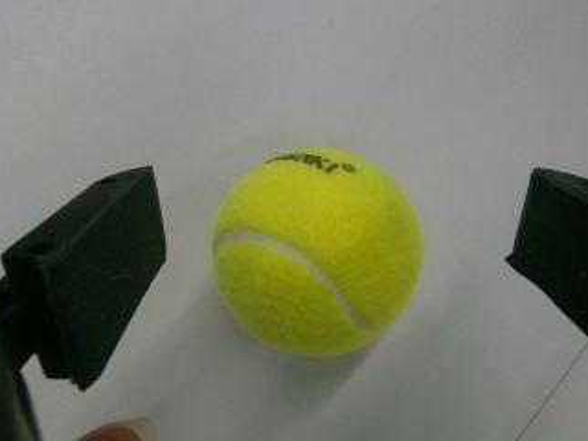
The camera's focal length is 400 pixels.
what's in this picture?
a tennis ball sits on a pale surface between two dark gripper jaws, with a fingertip peeking in at the bottom edge.
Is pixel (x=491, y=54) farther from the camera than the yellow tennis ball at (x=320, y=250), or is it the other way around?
pixel (x=491, y=54)
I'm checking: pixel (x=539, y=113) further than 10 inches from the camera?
no
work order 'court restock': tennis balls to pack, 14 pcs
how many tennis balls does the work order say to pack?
the work order says to pack 14 pcs.
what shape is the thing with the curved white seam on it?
round, like a sphere
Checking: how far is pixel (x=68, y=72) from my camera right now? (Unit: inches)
7.0
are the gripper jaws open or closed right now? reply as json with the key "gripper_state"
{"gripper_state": "open"}
